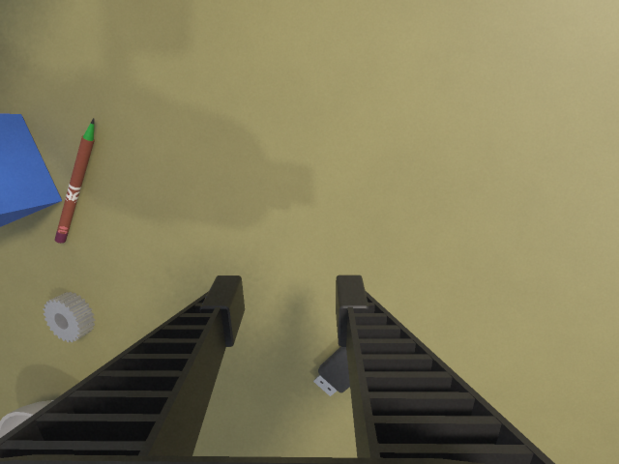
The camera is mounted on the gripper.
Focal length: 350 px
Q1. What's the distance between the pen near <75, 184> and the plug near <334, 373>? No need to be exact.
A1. 21 cm

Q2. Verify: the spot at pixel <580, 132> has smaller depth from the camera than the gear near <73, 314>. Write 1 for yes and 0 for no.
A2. 1

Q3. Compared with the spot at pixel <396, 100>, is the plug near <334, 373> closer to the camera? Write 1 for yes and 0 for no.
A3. 0

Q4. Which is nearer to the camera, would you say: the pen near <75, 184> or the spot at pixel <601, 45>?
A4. the spot at pixel <601, 45>

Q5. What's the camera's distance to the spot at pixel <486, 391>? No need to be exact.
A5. 19 cm

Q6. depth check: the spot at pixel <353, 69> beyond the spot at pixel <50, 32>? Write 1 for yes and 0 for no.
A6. 0

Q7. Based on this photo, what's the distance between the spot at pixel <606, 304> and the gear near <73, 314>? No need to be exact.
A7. 34 cm

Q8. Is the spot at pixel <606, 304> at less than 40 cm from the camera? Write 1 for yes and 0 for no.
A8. 1

